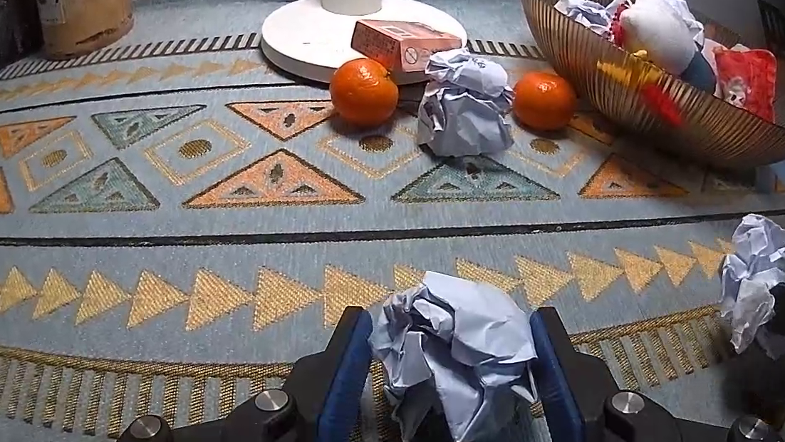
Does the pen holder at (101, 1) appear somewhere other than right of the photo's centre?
yes

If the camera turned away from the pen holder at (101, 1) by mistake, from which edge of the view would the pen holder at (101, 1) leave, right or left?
left

